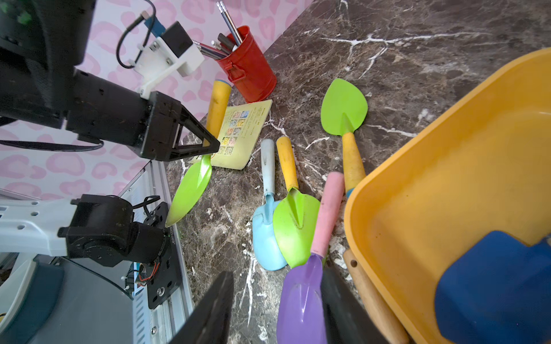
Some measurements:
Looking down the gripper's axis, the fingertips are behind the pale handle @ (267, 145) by 10.3 inches.
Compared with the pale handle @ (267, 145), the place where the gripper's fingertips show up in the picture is lower.
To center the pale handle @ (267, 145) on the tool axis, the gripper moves 0.5 inches left and 0.9 inches down.
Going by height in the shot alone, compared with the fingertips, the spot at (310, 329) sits lower.
